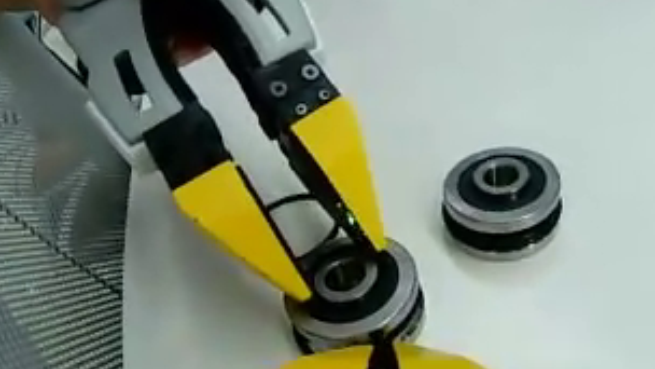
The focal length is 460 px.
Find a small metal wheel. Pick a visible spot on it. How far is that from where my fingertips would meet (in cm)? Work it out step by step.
Where the fingertips would meet: pixel (383, 339), depth ≈ 12.5 cm
Small metal wheel: pixel (500, 210), depth ≈ 14.7 cm
Forward = object depth - fingertip depth = 14.7 - 12.5 = 2.2 cm
Right of the fingertips ≈ 4.0 cm
Down from the fingertips ≈ -3.5 cm
Total distance = sqrt(forward^2 + right^2 + down^2) = sqrt(2.2^2 + 4.0^2 + (-3.5)^2) = 5.8 cm
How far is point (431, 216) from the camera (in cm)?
17.6
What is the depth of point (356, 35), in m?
0.393
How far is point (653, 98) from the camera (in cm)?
20.6
